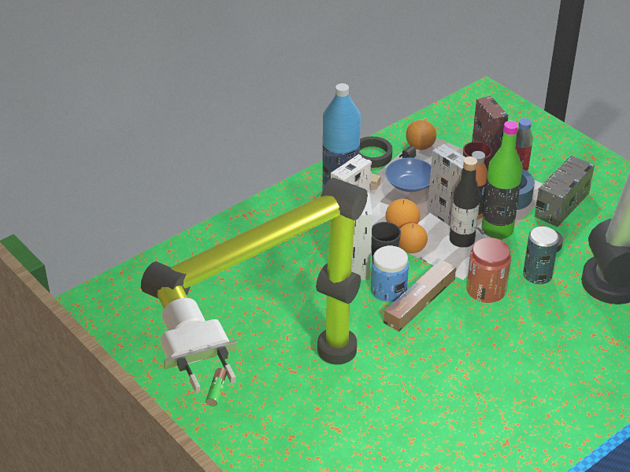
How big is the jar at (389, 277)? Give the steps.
Actual size: about 12.2 cm
Edges: (388, 301), (391, 246)
Apparent size = sqrt((391 - 388)^2 + (301 - 246)^2) = 55 px
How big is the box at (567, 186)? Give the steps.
Actual size: about 18.4 cm
Edges: (538, 218), (589, 163)
Apparent size = sqrt((589 - 538)^2 + (218 - 163)^2) = 75 px
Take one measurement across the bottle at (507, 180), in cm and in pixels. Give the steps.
Actual size: about 7.2 cm
Edges: (488, 177), (520, 182)
Apparent size = sqrt((520 - 488)^2 + (182 - 177)^2) = 32 px
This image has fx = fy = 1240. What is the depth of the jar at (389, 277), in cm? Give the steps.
Depth = focal length * actual size / apparent size = 1240 * 12.2 / 55 = 275.1 cm
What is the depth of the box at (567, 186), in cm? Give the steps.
Depth = focal length * actual size / apparent size = 1240 * 18.4 / 75 = 304.2 cm
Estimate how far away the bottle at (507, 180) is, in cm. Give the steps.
Depth = focal length * actual size / apparent size = 1240 * 7.2 / 32 = 279.0 cm
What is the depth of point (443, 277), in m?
2.73
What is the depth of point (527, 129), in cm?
298.0
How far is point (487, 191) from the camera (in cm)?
283.2
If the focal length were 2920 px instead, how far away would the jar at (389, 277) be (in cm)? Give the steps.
Depth = focal length * actual size / apparent size = 2920 * 12.2 / 55 = 647.7 cm
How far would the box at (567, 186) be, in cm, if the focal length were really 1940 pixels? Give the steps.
Depth = focal length * actual size / apparent size = 1940 * 18.4 / 75 = 475.9 cm
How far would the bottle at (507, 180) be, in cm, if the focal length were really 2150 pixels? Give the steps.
Depth = focal length * actual size / apparent size = 2150 * 7.2 / 32 = 483.8 cm
